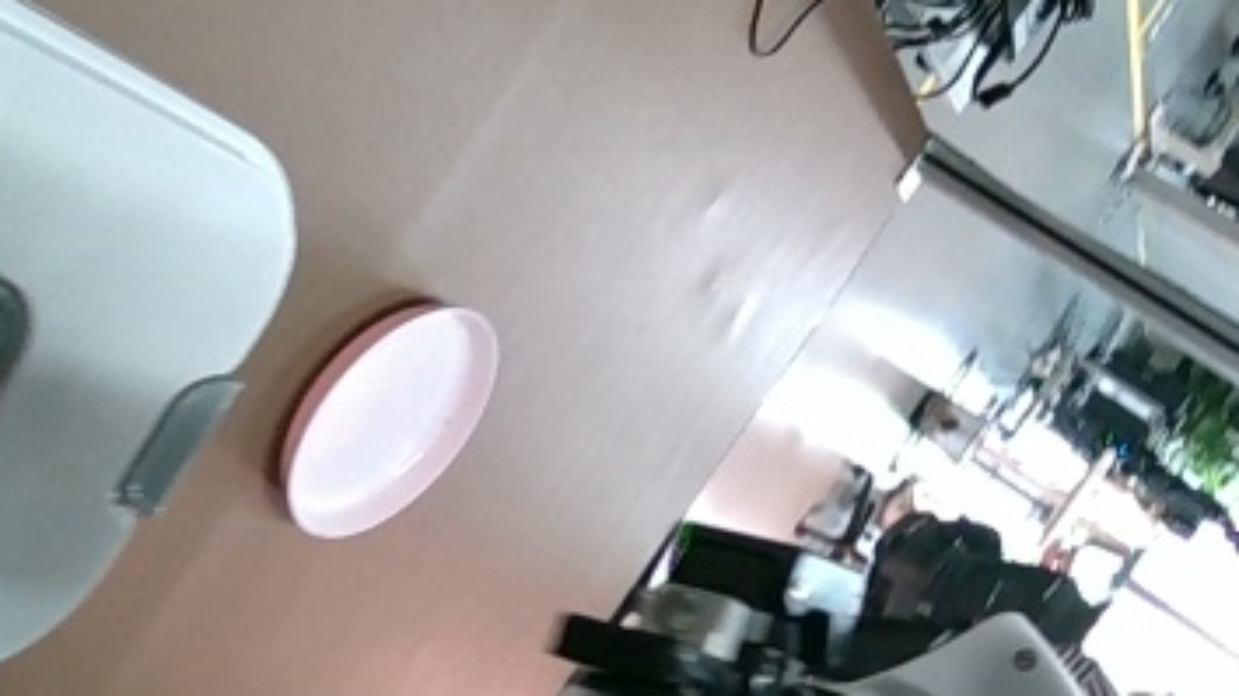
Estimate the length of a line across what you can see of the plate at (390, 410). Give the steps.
Physical size ≈ 18.9 cm
Edges: (291, 513), (484, 320)
Size in pixels = sqrt((484 - 291)^2 + (513 - 320)^2) = 273 px
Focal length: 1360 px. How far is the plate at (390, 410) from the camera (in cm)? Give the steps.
Distance from the camera = focal length * physical size / size in pixels = 1360 * 18.9 / 273 = 94.2 cm
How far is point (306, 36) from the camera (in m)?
0.69
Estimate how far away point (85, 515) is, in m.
0.52
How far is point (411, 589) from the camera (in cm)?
115.8
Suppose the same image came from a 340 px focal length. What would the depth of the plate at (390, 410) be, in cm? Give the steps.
Distance from the camera = focal length * physical size / size in pixels = 340 * 18.9 / 273 = 23.5 cm
